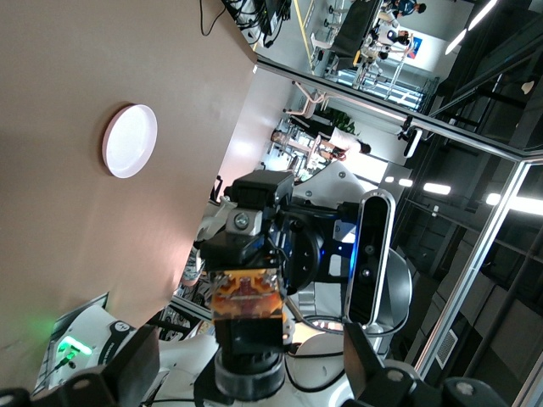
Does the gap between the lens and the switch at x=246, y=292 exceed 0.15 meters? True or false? true
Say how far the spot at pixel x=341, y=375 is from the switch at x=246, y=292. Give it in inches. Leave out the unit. 16.7
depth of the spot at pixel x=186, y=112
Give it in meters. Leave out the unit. 1.011
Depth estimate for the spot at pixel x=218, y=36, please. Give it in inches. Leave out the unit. 40.2
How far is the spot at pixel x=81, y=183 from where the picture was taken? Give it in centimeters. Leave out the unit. 69.5
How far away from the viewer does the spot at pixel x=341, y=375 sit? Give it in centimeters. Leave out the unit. 54.5
